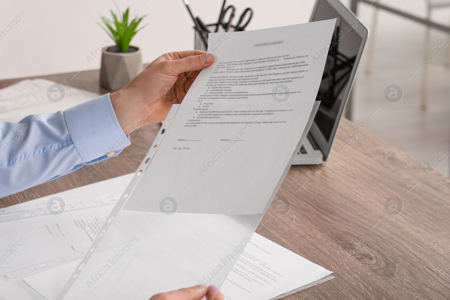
For my depth test, please say which of the shirt cuff and the white document at (237, 123) is the farther object.
shirt cuff
Please, the length of the potted plant, in cm? Digits only.
17.1
Any idea how far the mesh pen holder at (205, 34) is from the potted plant at (122, 51), in cm? Digits only.
20.4
The gray geometric plant pot width, in cm? Digits only.
8.2
Is the shirt cuff more than 4 cm wide, edge to edge? True or false?
true
the potted plant how wide
Report lengths in cm. Digits only.
7.5
